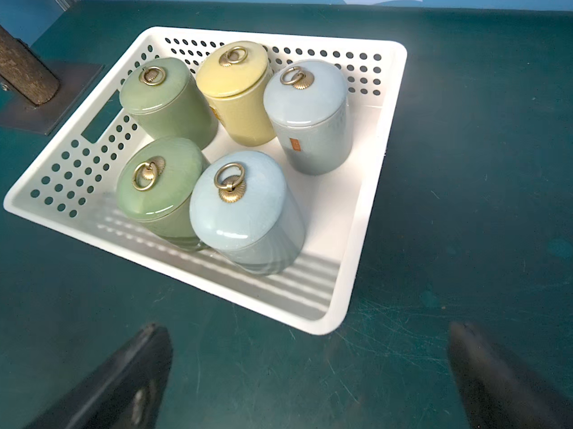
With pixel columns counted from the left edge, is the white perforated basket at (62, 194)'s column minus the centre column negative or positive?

Negative.

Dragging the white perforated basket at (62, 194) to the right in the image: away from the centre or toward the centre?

Toward the centre.

